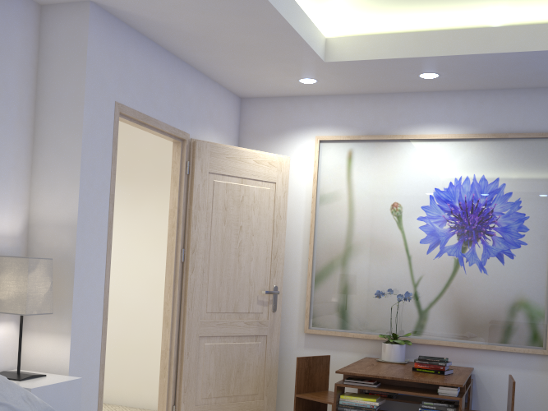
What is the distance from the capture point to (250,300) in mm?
5109

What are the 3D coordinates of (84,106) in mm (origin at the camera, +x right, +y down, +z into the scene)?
(-965, -502, 3707)

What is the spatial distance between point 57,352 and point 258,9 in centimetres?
202

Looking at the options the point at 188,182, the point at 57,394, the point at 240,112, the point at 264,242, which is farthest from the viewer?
the point at 240,112

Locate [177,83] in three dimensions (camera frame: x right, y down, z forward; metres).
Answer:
(-0.62, -0.77, 4.69)

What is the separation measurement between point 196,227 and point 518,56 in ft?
7.26

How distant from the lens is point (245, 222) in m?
5.10

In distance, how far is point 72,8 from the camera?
12.4ft

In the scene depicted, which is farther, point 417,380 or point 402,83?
point 402,83

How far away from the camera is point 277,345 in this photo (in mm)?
5260

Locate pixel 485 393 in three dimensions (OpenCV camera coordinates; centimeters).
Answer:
(144, 127, 493)

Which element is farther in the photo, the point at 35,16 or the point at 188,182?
the point at 188,182

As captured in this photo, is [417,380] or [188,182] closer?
[417,380]

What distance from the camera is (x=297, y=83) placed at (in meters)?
5.21

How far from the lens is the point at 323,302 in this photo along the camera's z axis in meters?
5.35

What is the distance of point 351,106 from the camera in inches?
214

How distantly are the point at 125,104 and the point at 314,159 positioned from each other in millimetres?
1787

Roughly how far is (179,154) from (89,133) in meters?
1.10

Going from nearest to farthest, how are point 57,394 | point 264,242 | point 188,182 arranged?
point 57,394 < point 188,182 < point 264,242

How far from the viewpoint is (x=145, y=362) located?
5.77 m

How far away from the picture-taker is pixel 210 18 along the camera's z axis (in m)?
3.95

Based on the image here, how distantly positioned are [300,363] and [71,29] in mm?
2555

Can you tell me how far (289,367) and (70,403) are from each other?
2.28m
